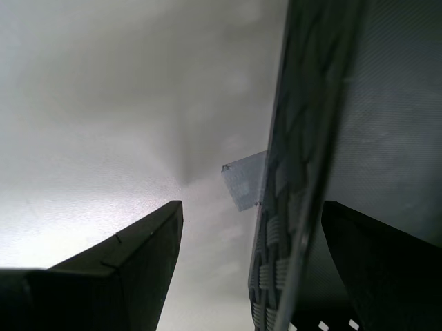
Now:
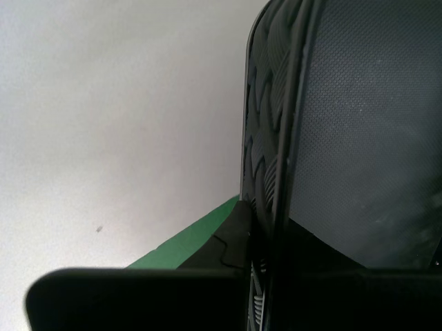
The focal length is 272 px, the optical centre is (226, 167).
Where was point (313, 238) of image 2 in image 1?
on the gripper
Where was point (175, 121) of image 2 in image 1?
out of view
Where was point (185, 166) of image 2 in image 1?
out of view
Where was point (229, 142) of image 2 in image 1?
out of view
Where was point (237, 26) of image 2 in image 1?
out of view
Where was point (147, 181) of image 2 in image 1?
out of view
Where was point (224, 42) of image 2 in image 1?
out of view
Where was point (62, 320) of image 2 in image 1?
on the gripper
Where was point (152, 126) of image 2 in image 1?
out of view
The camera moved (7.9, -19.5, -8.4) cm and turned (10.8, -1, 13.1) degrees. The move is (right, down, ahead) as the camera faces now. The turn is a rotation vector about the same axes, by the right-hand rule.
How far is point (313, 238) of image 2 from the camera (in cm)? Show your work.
Match in image 1: it moves with the camera, so can't triangulate
Depth by eye ≈ 7.1 cm
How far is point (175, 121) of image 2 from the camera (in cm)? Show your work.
Match in image 1: out of view, so can't triangulate
Depth by eye ≈ 16.1 cm
